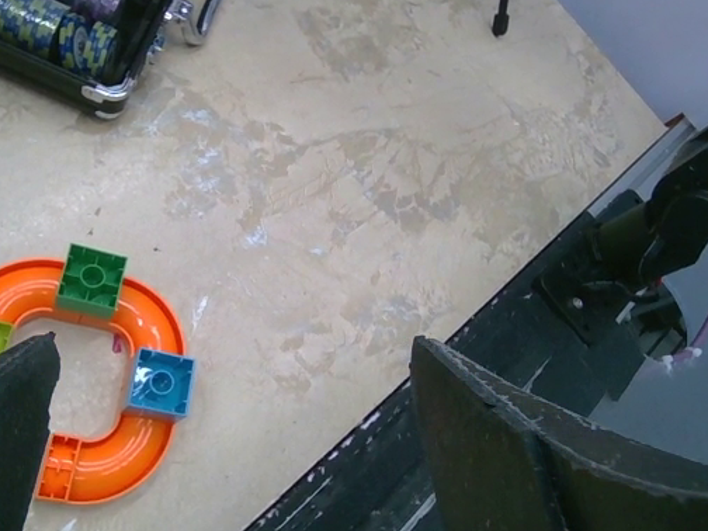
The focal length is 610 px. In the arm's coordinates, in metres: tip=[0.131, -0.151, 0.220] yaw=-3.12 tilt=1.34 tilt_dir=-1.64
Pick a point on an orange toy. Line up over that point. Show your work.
Orange toy: pixel (93, 468)
Spot straight below the gripper: (107, 459)
Offset right in the image ≈ -0.006 m
Offset up in the image ≈ -0.005 m
Image right, in the arm's axes = (cos(yaw), sin(yaw)) = (cos(-3.12), sin(-3.12)) = (-1.000, -0.022)
Image up, in the arm's axes = (-sin(yaw), cos(yaw)) = (0.022, -1.000)
Move = offset right × image right + offset up × image up = -0.006 × (-1.000, -0.022) + (-0.005) × (0.022, -1.000) = (0.006, 0.005) m
New position = tip + move = (0.131, -0.151) + (0.006, 0.005) = (0.137, -0.146) m
Distance to move = √(0.006² + 0.005²) = 0.008 m
Already lined up (within 0.02 m)? 0.008 < 0.02, so yes
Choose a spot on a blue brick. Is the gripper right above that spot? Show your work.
Blue brick: pixel (163, 370)
Spot straight below the gripper: (107, 459)
Offset right in the image ≈ 0.022 m
Offset up in the image ≈ 0.044 m
Image right, in the arm's axes = (cos(yaw), sin(yaw)) = (cos(-3.12), sin(-3.12)) = (-1.000, -0.022)
Image up, in the arm's axes = (-sin(yaw), cos(yaw)) = (0.022, -1.000)
Move = offset right × image right + offset up × image up = 0.022 × (-1.000, -0.022) + 0.044 × (0.022, -1.000) = (-0.021, -0.044) m
New position = tip + move = (0.131, -0.151) + (-0.021, -0.044) = (0.110, -0.195) m
Distance to move = √((-0.021)² + (-0.044)²) = 0.049 m
Lined up (within 0.02 m)? 0.049 ≥ 0.02, so no
